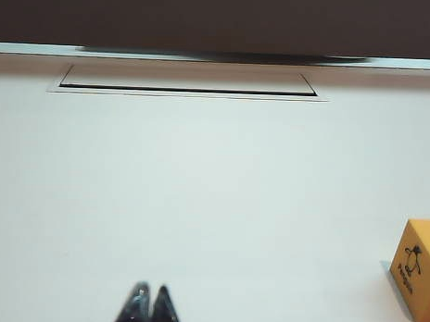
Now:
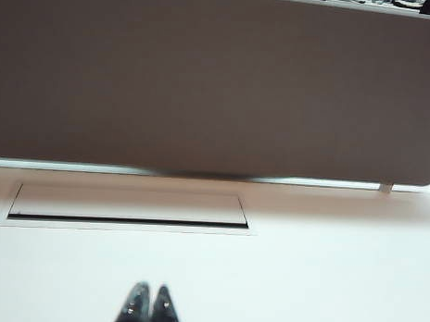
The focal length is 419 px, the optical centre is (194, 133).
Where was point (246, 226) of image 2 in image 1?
[315, 95]
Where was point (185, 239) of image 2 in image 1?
[248, 103]
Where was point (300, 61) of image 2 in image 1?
out of view
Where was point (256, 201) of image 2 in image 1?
[323, 78]
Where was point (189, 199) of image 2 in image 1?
[249, 76]
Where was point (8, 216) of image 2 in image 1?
[60, 86]
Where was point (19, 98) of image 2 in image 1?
out of view
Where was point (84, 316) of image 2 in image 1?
[143, 153]
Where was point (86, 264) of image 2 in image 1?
[142, 118]
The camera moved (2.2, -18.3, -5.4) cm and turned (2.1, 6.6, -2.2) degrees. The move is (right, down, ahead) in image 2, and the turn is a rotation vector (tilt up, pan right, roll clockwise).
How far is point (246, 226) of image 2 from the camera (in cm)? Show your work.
In image 1: (315, 95)
Lens distortion: small
Corrected for the turn = (315, 95) rotated by (-2.1, -6.6, 2.2) degrees = (265, 115)
Parallax in y = 115 − 226 = -111 px
Pixels from centre = 115 − 133 = -18 px
Depth = (focal length × move down − pixels from centre × move ahead) ÷ parallax = (419 × (-18.3) − (-18) × (-5.4)) ÷ (-111) = (-7667.7 − 97.2) ÷ (-111) = -7764.9 ÷ (-111) = 70.0 cm
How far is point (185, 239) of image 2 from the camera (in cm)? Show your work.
In image 1: (248, 103)
Lens distortion: small
Corrected for the turn = (248, 103) rotated by (-2.1, -6.6, 2.2) degrees = (200, 120)
Parallax in y = 120 − 239 = -119 px
Pixels from centre = 120 − 133 = -13 px
Depth = (focal length × move down − pixels from centre × move ahead) ÷ parallax = (419 × (-18.3) − (-13) × (-5.4)) ÷ (-119) = (-7667.7 − 70.2) ÷ (-119) = -7737.9 ÷ (-119) = 65.0 cm
